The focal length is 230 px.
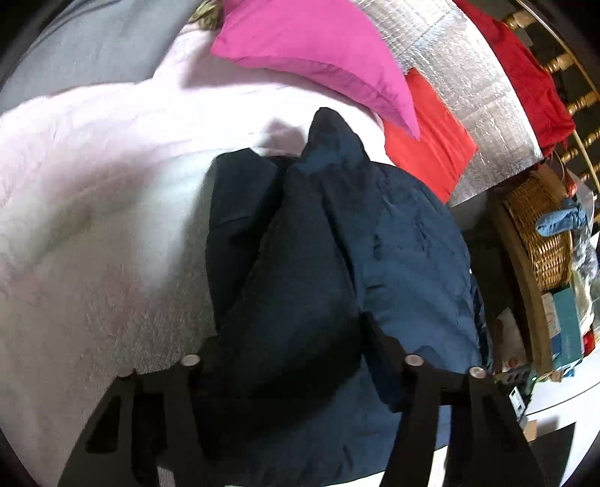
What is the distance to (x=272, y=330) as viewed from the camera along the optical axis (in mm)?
89

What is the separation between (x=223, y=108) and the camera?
21.2 cm

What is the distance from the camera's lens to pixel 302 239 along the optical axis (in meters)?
0.110

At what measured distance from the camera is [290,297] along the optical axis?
0.096m

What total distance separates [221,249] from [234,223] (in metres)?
0.017

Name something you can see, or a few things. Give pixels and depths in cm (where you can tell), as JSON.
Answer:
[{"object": "red cloth", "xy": [431, 149], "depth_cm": 58.9}, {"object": "magenta pillow", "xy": [319, 49]}, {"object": "wicker basket", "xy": [550, 259]}, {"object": "pale pink bed cover", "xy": [93, 187]}]

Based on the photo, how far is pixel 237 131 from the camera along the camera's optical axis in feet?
0.695

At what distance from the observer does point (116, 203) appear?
112mm

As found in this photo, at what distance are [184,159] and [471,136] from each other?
98.3cm

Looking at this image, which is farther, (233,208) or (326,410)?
(233,208)

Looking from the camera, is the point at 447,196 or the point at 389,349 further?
the point at 447,196

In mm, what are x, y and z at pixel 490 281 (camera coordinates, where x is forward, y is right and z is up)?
(838, 935, -116)

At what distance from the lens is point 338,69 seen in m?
0.208

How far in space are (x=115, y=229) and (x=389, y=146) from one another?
0.627m

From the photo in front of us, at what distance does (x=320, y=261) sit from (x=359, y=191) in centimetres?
6.3

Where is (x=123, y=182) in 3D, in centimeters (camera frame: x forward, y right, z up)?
(11.8, -12.1, 5.2)

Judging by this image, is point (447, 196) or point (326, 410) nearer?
point (326, 410)

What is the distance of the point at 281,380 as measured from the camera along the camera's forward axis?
0.267 feet
